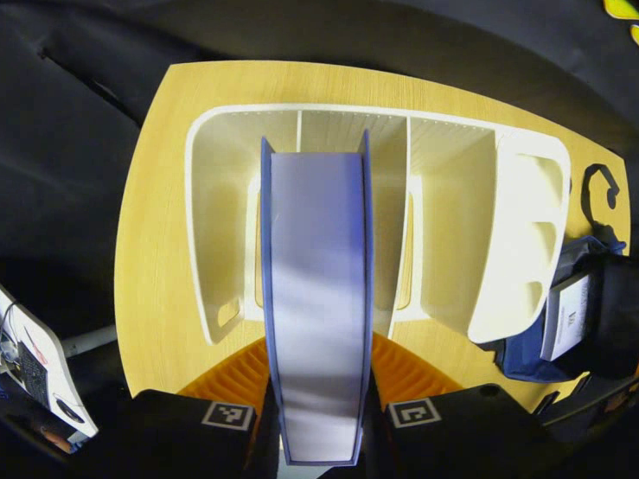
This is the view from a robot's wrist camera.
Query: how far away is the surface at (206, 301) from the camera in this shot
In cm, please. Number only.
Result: 21.8
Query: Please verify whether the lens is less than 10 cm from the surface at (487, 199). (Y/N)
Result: N.
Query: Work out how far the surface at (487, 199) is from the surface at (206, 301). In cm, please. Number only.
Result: 26.3
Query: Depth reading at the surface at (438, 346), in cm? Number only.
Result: 36.5
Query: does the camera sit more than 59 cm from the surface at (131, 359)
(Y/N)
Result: N.
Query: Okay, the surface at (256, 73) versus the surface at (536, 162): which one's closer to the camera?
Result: surface at (536, 162)
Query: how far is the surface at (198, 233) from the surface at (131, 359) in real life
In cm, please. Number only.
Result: 36.3
